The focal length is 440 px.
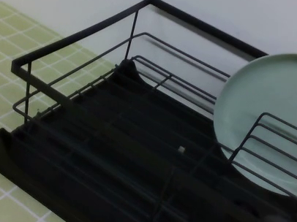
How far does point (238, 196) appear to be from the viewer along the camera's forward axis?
0.559 metres

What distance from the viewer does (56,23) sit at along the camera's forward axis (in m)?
0.745

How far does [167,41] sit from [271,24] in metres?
0.154

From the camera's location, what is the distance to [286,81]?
1.766 feet

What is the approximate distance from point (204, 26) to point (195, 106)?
126 millimetres

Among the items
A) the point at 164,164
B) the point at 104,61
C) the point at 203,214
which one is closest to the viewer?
the point at 164,164

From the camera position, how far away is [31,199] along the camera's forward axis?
1.492 feet

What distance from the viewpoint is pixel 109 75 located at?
2.250ft

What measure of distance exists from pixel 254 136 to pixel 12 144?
294 millimetres

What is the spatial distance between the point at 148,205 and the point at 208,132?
187 mm

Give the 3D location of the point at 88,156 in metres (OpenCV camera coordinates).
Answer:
(-0.070, 0.052, 0.509)

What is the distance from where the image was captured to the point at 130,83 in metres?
0.679

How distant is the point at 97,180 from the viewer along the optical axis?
50.3 centimetres

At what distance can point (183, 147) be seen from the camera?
0.601m

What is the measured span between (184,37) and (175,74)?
0.063 meters

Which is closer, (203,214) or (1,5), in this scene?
(203,214)

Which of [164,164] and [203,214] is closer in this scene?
[164,164]

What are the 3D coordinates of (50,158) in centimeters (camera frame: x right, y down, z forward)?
(-11.2, 5.5, 50.3)

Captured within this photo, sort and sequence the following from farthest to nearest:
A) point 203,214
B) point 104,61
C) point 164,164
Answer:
1. point 104,61
2. point 203,214
3. point 164,164

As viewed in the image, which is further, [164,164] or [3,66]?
[3,66]

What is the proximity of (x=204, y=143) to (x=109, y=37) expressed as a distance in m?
0.231

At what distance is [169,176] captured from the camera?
1.247 feet

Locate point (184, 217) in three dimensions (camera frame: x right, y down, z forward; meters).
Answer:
(0.040, 0.120, 0.500)
